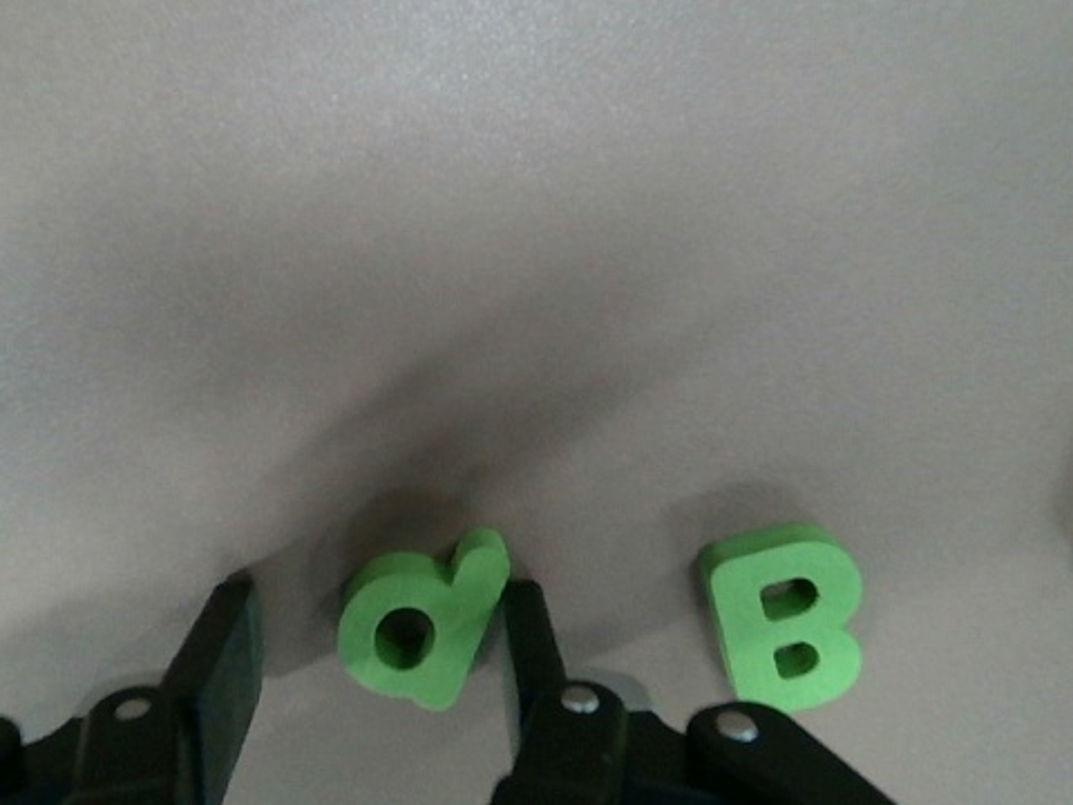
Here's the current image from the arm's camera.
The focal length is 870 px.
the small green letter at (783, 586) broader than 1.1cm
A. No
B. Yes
B
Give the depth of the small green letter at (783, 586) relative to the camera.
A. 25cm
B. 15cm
B
